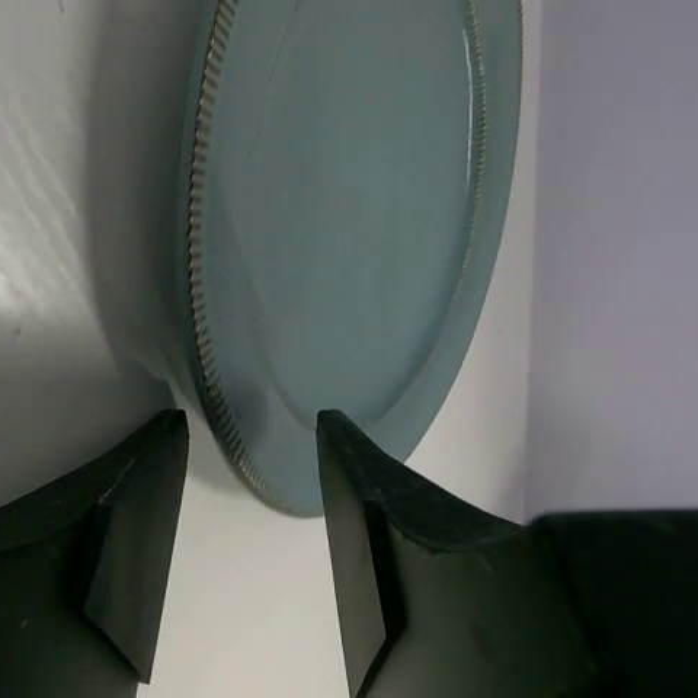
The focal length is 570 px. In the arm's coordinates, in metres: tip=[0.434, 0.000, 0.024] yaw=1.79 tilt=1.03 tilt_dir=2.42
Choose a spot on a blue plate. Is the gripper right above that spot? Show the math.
Blue plate: pixel (349, 131)
Spot straight below the gripper: (246, 419)
Gap right in the picture ≈ 0.057 m
Gap up in the picture ≈ 0.071 m
Picture right, in the arm's axes = (cos(yaw), sin(yaw)) = (cos(1.79), sin(1.79)) = (-0.217, 0.976)
Picture up, in the arm's axes = (-sin(yaw), cos(yaw)) = (-0.976, -0.217)
Move = gap right * picture right + gap up * picture up = 0.057 * (-0.217, 0.976) + 0.071 * (-0.976, -0.217) = (-0.082, 0.040) m
New position = tip + move = (0.434, 0.000) + (-0.082, 0.040) = (0.352, 0.040) m
Length of the move = sqrt((-0.082)^2 + 0.040^2) = 0.091 m
Lined up (within 0.02 m)? 0.091 >= 0.02, so no
